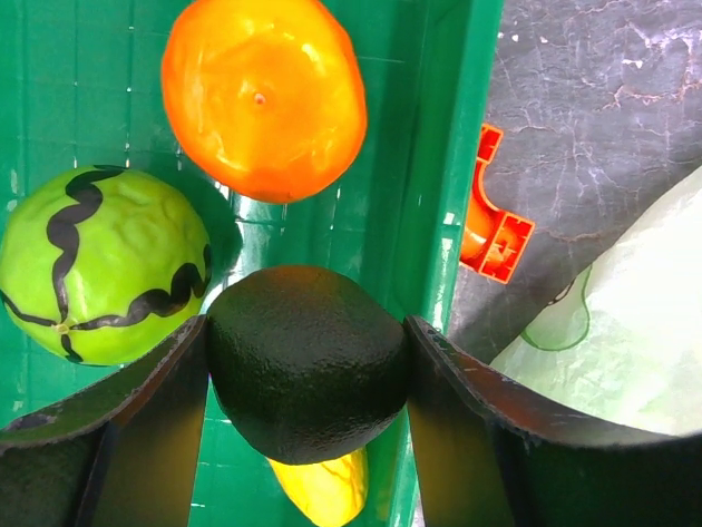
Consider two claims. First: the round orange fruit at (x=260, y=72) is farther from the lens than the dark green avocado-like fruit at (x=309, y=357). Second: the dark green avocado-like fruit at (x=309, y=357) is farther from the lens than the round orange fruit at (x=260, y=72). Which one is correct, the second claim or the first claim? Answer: The first claim
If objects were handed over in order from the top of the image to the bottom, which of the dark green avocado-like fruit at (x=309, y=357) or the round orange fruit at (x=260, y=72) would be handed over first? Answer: The round orange fruit
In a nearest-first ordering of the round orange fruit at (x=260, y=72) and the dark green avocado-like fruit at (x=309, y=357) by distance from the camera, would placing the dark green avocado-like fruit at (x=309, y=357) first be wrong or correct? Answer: Correct
